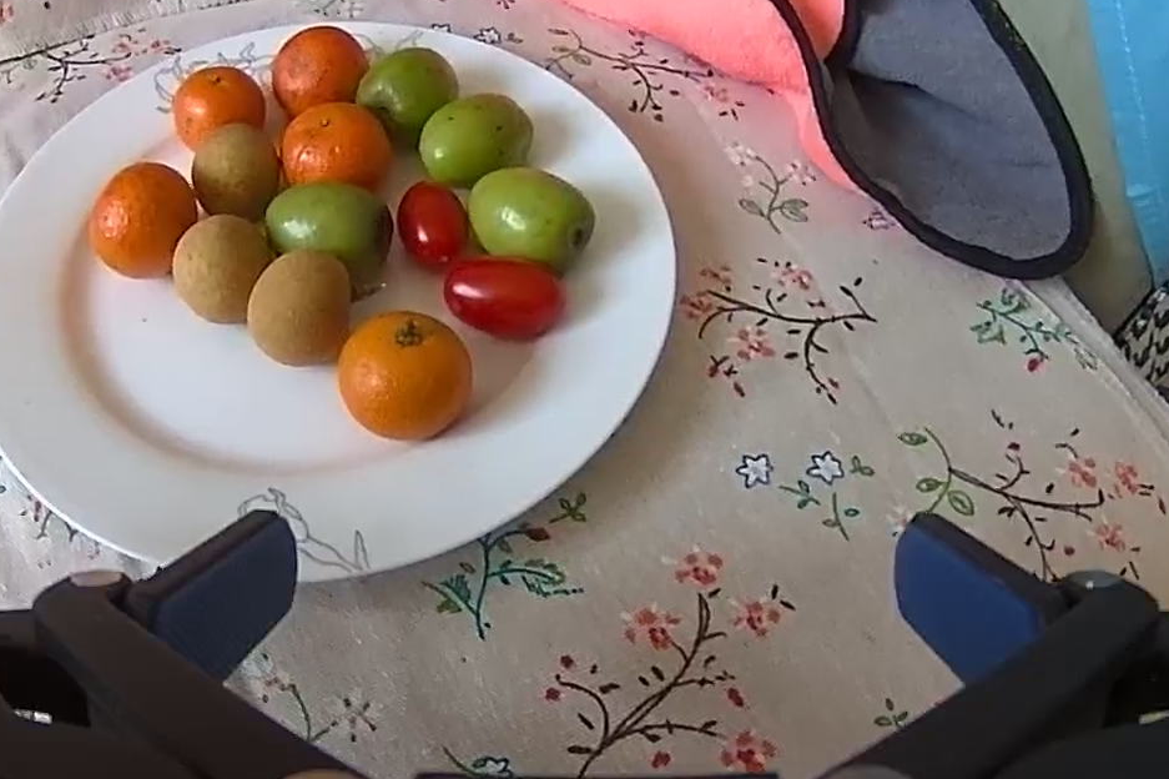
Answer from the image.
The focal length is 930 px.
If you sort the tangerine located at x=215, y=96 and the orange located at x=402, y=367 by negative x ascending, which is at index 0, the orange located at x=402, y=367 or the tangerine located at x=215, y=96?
the orange
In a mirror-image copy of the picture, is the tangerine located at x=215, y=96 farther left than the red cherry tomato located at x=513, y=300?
no
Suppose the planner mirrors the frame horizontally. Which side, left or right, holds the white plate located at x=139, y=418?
right
